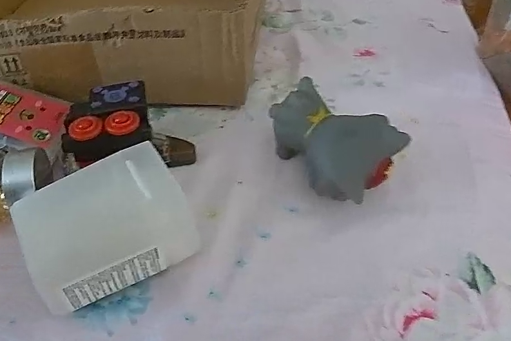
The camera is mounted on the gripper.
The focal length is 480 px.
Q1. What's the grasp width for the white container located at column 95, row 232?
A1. about 8.4 cm

